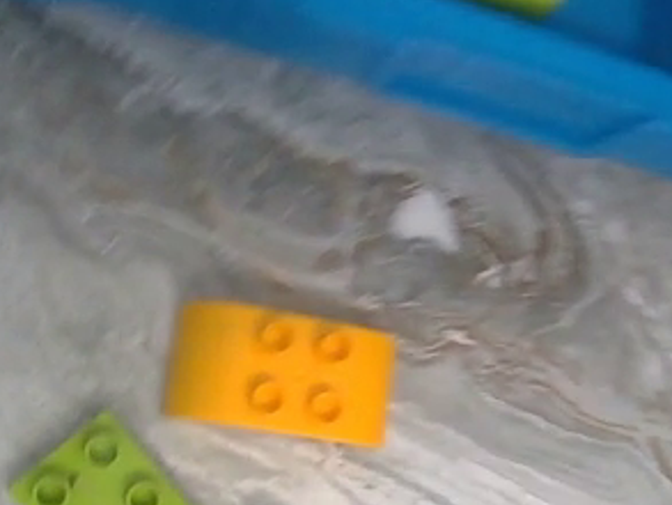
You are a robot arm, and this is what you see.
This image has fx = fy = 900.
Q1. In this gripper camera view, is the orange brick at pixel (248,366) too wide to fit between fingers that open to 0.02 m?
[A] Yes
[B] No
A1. A

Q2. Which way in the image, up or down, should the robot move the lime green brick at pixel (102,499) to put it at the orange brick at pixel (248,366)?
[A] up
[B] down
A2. A

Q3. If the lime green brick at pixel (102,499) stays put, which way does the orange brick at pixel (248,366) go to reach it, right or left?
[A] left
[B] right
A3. A

